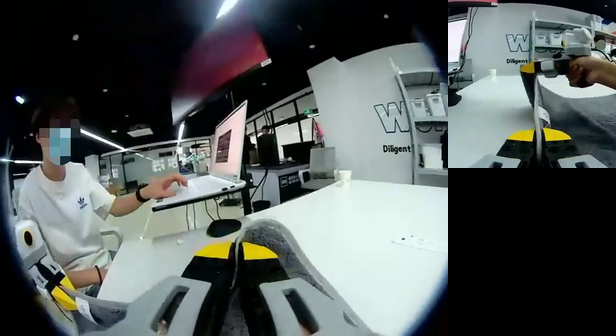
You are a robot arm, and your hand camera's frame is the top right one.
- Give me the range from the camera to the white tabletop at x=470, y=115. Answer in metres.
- The depth is 0.297 metres.
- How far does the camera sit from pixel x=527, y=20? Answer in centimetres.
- Looks like 276.6 centimetres.
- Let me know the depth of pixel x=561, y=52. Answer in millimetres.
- Close to 3094 millimetres.
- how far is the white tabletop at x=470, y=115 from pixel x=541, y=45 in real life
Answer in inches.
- My estimate is 90.4 inches.
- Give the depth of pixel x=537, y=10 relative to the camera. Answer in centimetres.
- The camera is 275.8 centimetres from pixel x=537, y=10.
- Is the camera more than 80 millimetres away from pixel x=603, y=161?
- yes
